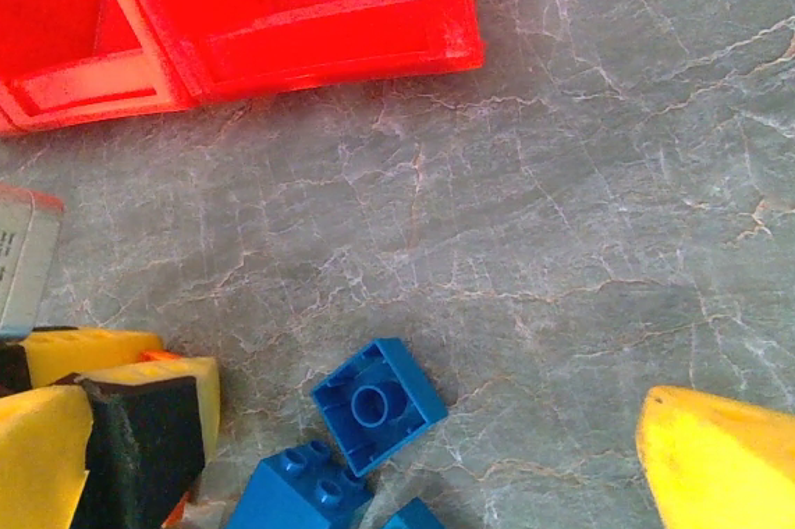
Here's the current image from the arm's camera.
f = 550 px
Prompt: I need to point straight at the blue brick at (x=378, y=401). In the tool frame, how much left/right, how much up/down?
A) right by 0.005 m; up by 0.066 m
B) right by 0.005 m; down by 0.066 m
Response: B

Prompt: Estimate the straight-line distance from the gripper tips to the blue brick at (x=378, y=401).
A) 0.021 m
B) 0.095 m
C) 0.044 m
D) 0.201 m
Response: B

